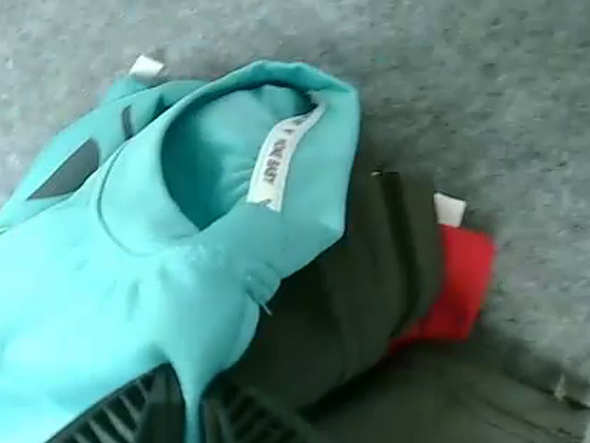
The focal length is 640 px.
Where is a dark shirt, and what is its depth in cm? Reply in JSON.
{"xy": [371, 286], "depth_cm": 20.7}
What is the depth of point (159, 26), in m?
0.32
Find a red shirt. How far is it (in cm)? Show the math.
Location: (456, 286)
Edges: (430, 339), (476, 231)
Apparent size = √((476 - 430)² + (339 - 231)²) = 117 px
Real size ≈ 4.5 cm
Depth = focal length · real size / apparent size = 640 · 4.5 / 117 = 24.6 cm
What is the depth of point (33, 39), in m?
0.35
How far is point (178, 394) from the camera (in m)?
0.12
